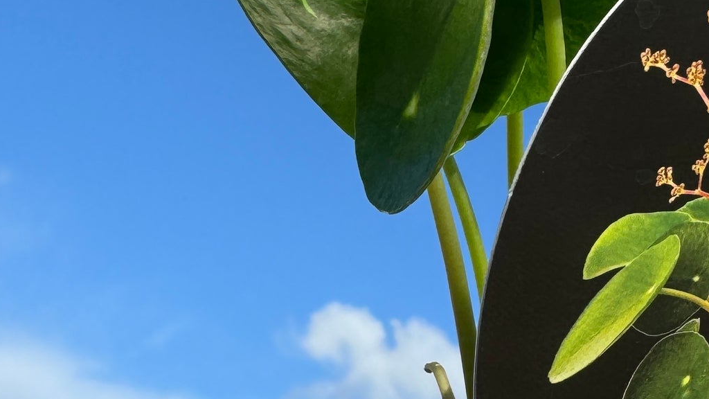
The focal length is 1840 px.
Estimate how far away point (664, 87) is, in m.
0.260
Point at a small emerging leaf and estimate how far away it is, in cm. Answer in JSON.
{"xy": [426, 23], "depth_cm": 27.6}
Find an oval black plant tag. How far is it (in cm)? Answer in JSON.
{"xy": [690, 314], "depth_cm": 27.7}
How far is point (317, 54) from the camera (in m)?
0.325
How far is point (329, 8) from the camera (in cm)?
32.9
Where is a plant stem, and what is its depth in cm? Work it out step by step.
Pixel: (453, 276)
Edges: (437, 179), (470, 397)
Size in the image = √((470 - 437)² + (397 - 179)²) = 220 px
Real size ≈ 3.9 cm
Distance from the camera = focal length × real size / size in the image = 1840 × 3.9 / 220 = 32.6 cm
